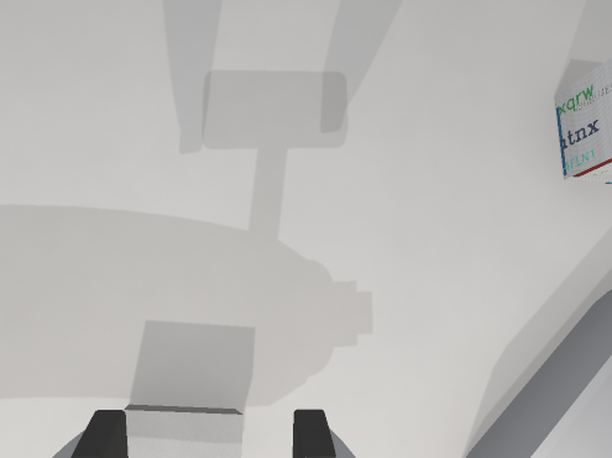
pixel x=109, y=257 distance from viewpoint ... 24 centimeters
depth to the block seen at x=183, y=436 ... 20 centimeters
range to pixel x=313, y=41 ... 30 centimeters
